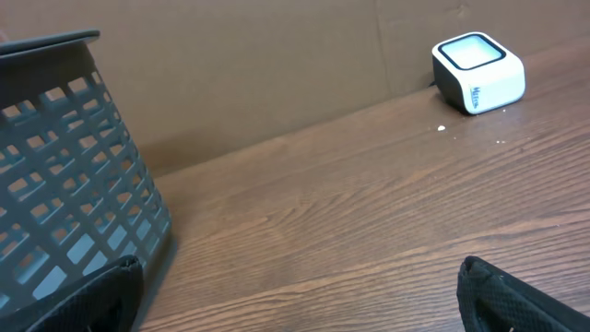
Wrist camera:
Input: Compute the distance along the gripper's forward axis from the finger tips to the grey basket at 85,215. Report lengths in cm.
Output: 15.0
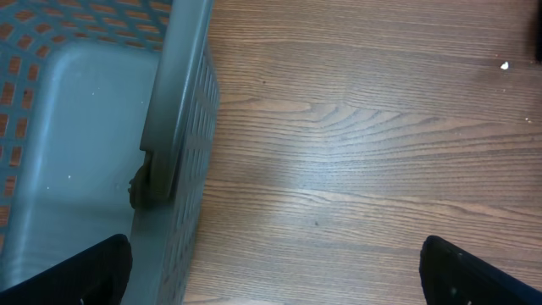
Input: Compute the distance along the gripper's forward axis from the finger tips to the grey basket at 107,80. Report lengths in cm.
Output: 32.2
